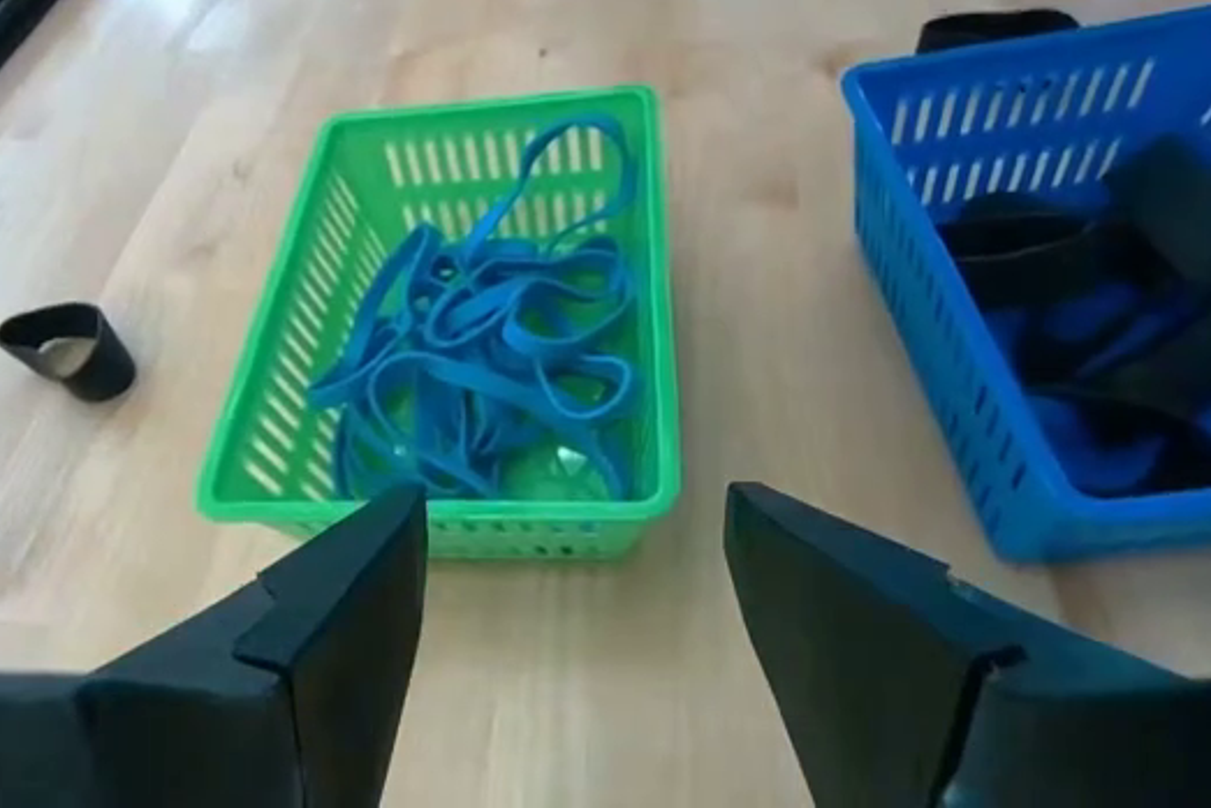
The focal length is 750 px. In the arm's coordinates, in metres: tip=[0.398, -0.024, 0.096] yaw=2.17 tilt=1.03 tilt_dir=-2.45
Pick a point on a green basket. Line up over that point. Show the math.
Green basket: pixel (413, 163)
Spot straight below the gripper: (609, 721)
Offset right in the image ≈ -0.051 m
Offset up in the image ≈ 0.173 m
Image right, in the arm's axes = (cos(yaw), sin(yaw)) = (cos(2.17), sin(2.17)) = (-0.564, 0.826)
Image up, in the arm's axes = (-sin(yaw), cos(yaw)) = (-0.826, -0.564)
Move = offset right × image right + offset up × image up = -0.051 × (-0.564, 0.826) + 0.173 × (-0.826, -0.564) = (-0.114, -0.140) m
New position = tip + move = (0.398, -0.024) + (-0.114, -0.140) = (0.284, -0.164) m
Length of the move = √((-0.114)² + (-0.140)²) = 0.181 m
Lined up to begin with (within 0.02 m)? 0.181 ≥ 0.02, so no
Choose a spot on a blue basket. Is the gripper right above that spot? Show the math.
Blue basket: pixel (1015, 114)
Spot straight below the gripper: (609, 721)
Offset right in the image ≈ 0.142 m
Offset up in the image ≈ 0.161 m
Image right, in the arm's axes = (cos(yaw), sin(yaw)) = (cos(2.17), sin(2.17)) = (-0.564, 0.826)
Image up, in the arm's axes = (-sin(yaw), cos(yaw)) = (-0.826, -0.564)
Move = offset right × image right + offset up × image up = 0.142 × (-0.564, 0.826) + 0.161 × (-0.826, -0.564) = (-0.213, 0.026) m
New position = tip + move = (0.398, -0.024) + (-0.213, 0.026) = (0.185, 0.002) m
Length of the move = √((-0.213)² + 0.026²) = 0.215 m
Lined up (within 0.02 m)? 0.215 ≥ 0.02, so no
